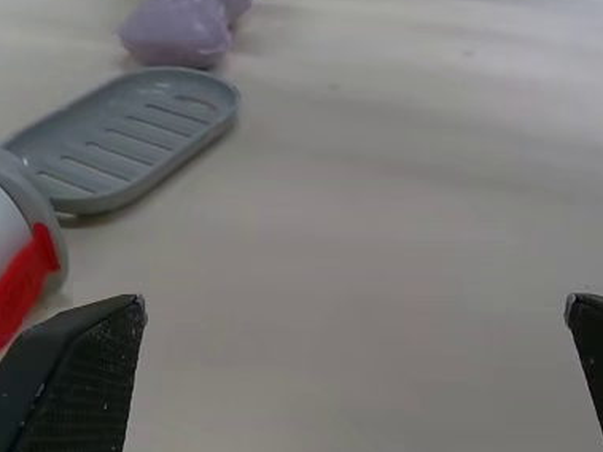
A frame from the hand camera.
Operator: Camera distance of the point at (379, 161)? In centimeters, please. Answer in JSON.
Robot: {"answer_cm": 23}
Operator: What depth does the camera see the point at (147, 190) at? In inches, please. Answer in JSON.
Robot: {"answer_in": 8}
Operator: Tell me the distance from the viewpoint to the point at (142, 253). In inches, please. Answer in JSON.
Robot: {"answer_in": 7}
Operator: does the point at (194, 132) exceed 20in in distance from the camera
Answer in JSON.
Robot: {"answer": false}
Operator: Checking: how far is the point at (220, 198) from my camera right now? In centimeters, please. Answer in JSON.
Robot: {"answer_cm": 21}
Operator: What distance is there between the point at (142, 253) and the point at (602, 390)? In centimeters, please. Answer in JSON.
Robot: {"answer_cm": 13}
